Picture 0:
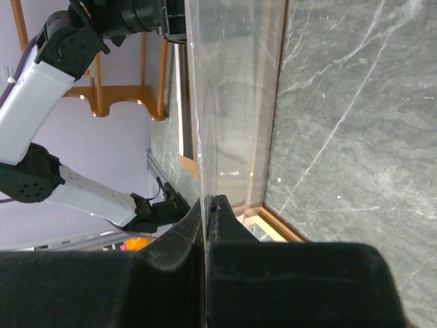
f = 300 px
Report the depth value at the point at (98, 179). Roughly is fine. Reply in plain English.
That's 96 cm.
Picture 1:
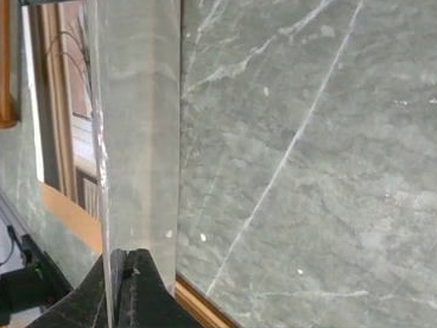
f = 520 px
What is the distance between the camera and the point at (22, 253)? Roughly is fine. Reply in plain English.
The camera is 78 cm from the point at (22, 253).
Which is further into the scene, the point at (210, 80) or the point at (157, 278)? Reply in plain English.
The point at (210, 80) is further.
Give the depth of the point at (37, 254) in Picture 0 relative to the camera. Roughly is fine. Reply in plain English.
It's roughly 3 cm from the lens.
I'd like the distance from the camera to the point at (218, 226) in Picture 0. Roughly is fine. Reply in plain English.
It's 10 cm away.
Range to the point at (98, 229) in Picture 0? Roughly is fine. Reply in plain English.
The point at (98, 229) in Picture 0 sits about 111 cm away.
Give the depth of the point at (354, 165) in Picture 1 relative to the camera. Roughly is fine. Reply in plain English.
27 cm, roughly.
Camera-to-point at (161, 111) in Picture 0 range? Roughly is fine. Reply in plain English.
It's 75 cm away.
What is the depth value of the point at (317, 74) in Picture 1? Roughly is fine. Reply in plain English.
About 28 cm from the camera.
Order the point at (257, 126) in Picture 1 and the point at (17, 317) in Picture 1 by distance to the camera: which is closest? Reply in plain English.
Going with the point at (257, 126) in Picture 1.
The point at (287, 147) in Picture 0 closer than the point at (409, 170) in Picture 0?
No.
